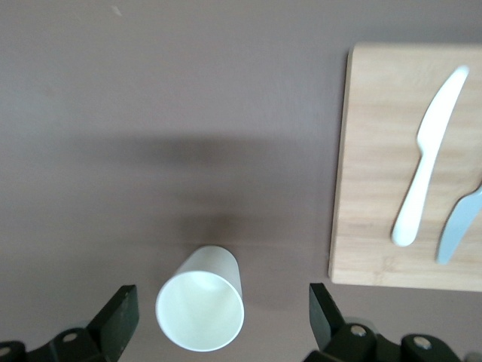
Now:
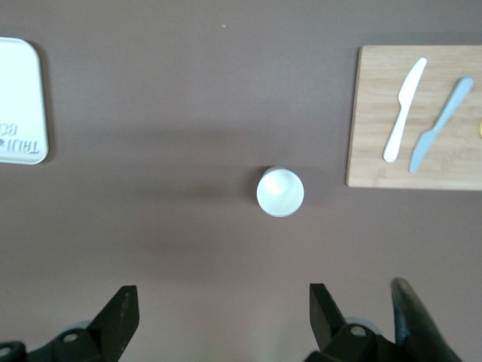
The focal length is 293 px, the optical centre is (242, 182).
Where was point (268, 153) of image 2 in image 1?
[197, 224]
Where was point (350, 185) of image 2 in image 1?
[335, 280]
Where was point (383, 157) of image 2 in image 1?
[392, 237]
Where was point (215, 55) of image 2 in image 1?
[102, 60]
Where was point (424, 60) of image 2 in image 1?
[462, 73]
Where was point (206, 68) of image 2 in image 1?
[89, 81]
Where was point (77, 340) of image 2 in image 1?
on the gripper
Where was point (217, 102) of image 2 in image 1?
[109, 139]
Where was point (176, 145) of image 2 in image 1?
[46, 207]
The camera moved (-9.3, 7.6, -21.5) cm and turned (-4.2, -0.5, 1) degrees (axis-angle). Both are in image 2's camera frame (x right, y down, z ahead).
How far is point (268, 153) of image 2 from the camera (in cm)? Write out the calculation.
In image 1: (197, 224)
Lens distortion: small
With the camera's turn undone = (197, 224) rotated by (4.2, 0.5, -1) degrees = (201, 203)
Shift in x = 201 − 268 = -67 px
Pixels from centre = 201 − 242 = -41 px
Depth = (focal length × move right − pixels from centre × move ahead) ÷ shift = (293 × (-9.3) − (-41) × (-21.5)) ÷ (-67) = (-2724.9 − 881.5) ÷ (-67) = -3606.4 ÷ (-67) = 53.8 cm
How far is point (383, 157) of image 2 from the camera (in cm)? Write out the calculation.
In image 1: (392, 237)
Lens distortion: small
With the camera's turn undone = (392, 237) rotated by (4.2, 0.5, -1) degrees = (394, 213)
Shift in y = 213 − 157 = 56 px
Pixels from centre = 213 − 182 = 31 px
Depth = (focal length × move down − pixels from centre × move ahead) ÷ shift = (293 × 7.6 − 31 × (-21.5)) ÷ 56 = (2226.8 − (-666.5)) ÷ 56 = 2893.3 ÷ 56 = 51.7 cm
